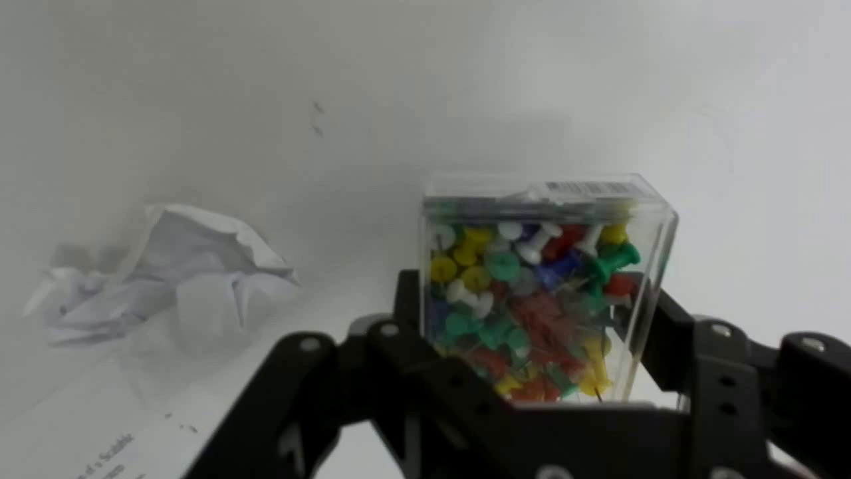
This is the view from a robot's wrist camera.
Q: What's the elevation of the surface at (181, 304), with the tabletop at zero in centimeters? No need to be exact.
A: 2 cm.
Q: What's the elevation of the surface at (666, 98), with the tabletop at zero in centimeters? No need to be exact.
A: 0 cm.
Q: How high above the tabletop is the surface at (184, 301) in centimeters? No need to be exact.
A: 2 cm.
